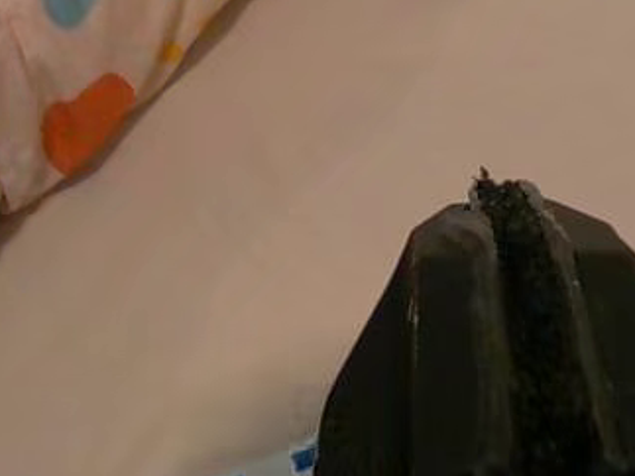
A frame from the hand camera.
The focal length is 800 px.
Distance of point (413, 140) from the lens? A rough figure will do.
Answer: About 32 cm.
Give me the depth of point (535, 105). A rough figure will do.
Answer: About 31 cm.
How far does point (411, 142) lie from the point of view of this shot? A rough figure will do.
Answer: About 31 cm.
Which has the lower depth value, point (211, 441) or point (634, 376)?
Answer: Point (634, 376).
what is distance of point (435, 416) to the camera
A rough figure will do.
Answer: About 6 cm.
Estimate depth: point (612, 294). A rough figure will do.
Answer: About 7 cm.
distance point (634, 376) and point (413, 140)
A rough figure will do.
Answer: About 26 cm.
